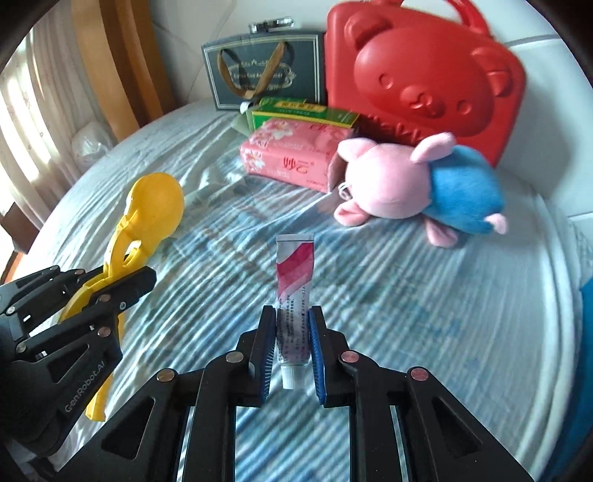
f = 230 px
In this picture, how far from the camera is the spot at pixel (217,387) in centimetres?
About 6.1 cm
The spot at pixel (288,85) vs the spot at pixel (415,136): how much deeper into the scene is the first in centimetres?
About 6.8 cm
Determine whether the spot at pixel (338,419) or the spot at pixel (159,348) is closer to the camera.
The spot at pixel (338,419)
